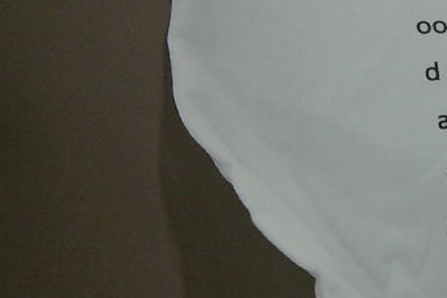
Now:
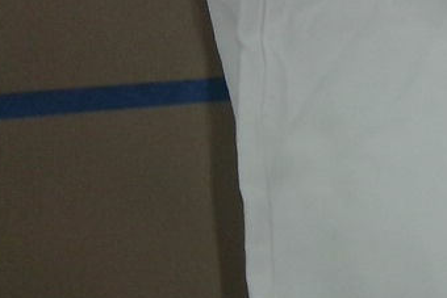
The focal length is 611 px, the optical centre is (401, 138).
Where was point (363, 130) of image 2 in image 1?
out of view
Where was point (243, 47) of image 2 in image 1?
out of view
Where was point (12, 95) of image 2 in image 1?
out of view
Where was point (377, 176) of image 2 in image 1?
out of view
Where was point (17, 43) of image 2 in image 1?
out of view
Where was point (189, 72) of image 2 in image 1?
out of view
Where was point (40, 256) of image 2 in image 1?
out of view
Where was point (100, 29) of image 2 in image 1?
out of view
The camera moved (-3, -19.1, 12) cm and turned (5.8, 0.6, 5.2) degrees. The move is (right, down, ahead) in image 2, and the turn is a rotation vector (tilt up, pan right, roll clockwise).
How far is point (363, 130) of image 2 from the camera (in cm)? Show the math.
In image 1: out of view, so can't triangulate
Depth by eye ≈ 22.3 cm
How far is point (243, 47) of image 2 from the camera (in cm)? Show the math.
In image 1: out of view, so can't triangulate
Depth by eye ≈ 22.9 cm
